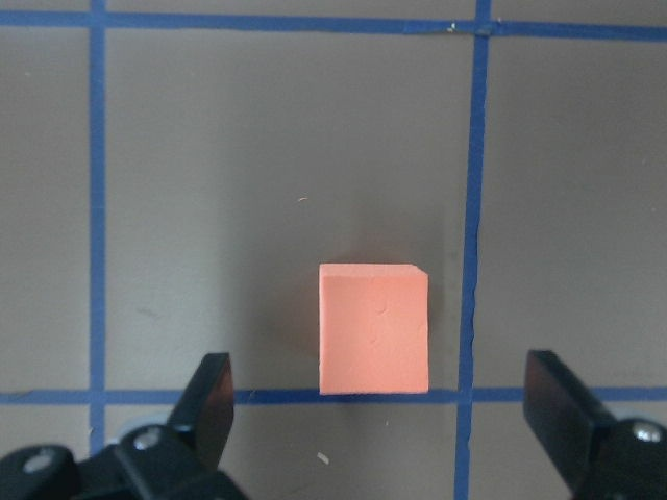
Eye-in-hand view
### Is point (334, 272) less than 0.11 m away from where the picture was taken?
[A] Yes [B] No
B

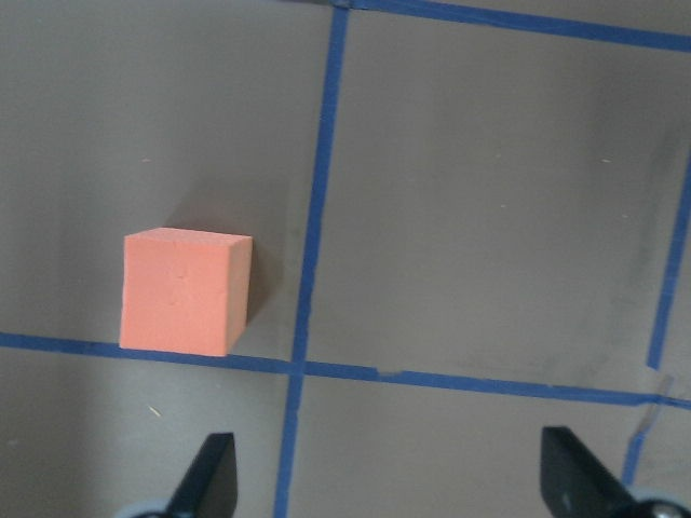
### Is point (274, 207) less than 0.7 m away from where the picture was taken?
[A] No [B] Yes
B

